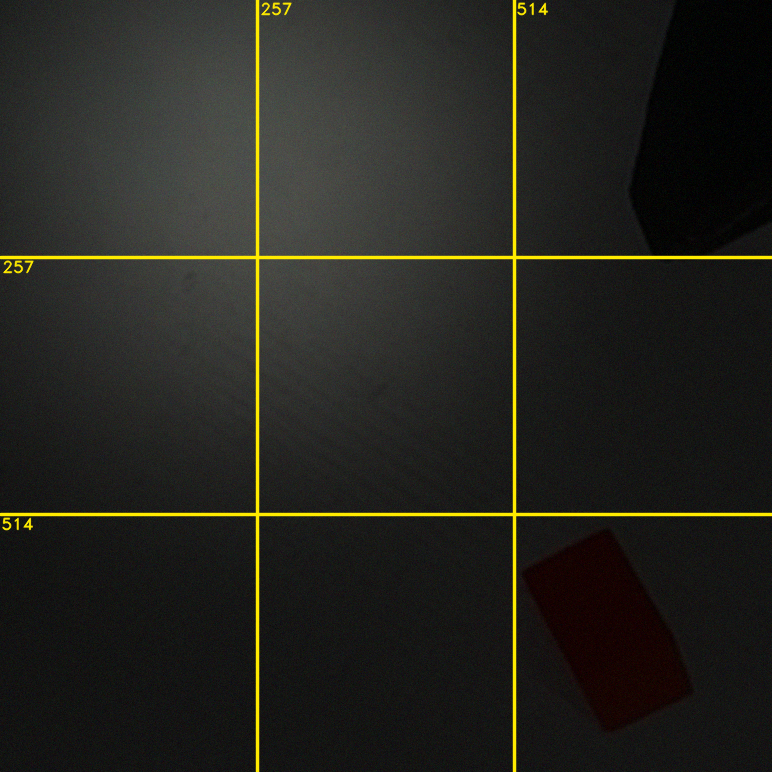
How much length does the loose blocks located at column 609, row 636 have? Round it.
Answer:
2 inches
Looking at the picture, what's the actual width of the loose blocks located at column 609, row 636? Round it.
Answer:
1 inch
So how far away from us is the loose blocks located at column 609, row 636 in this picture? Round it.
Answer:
13 inches
